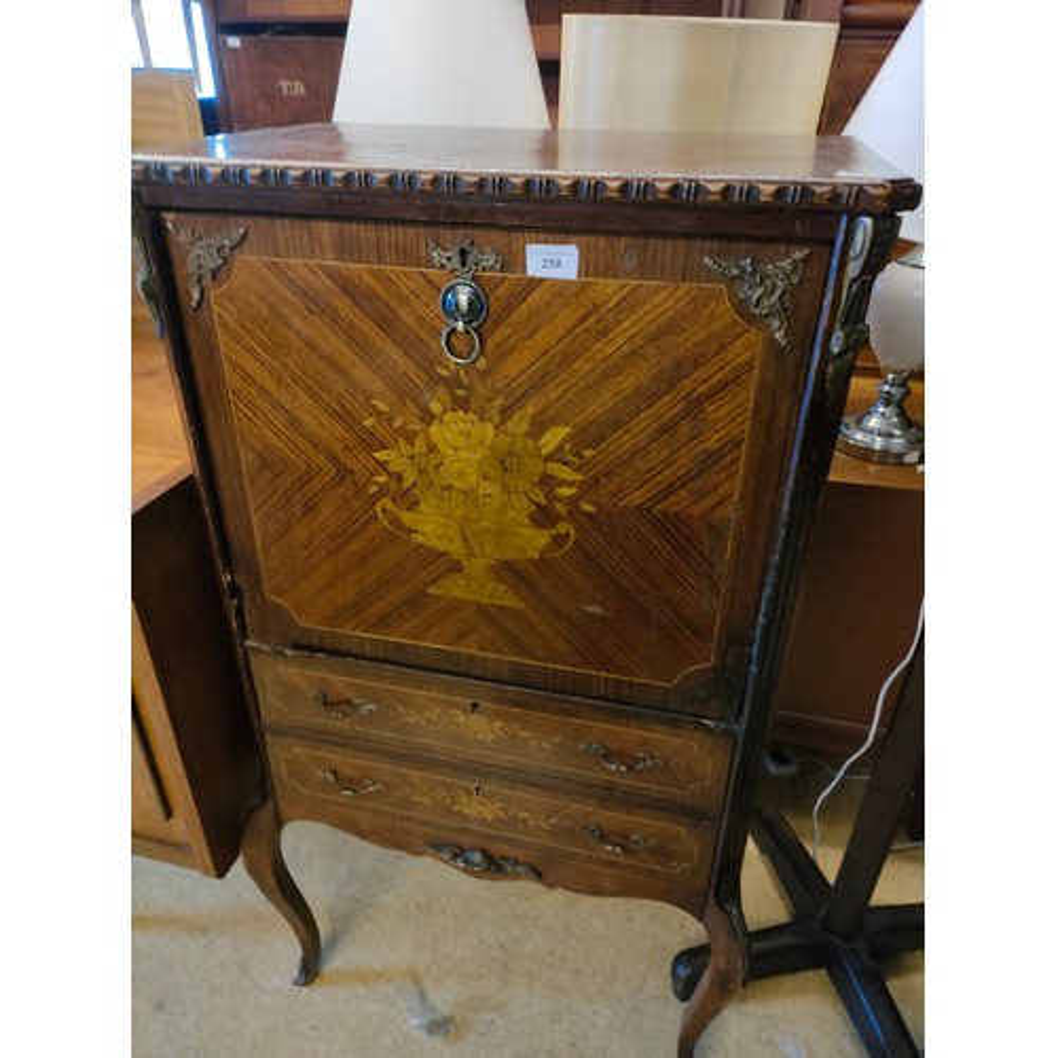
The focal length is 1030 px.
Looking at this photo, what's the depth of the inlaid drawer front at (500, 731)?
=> Close to 48.0 inches.
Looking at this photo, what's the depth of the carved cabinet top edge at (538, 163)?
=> Close to 37.1 inches.
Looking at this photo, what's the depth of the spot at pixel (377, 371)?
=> Close to 39.9 inches.
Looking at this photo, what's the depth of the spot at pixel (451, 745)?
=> Close to 49.3 inches.
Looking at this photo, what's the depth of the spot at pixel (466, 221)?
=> Close to 36.5 inches.
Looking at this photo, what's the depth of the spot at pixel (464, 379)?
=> Close to 39.2 inches.
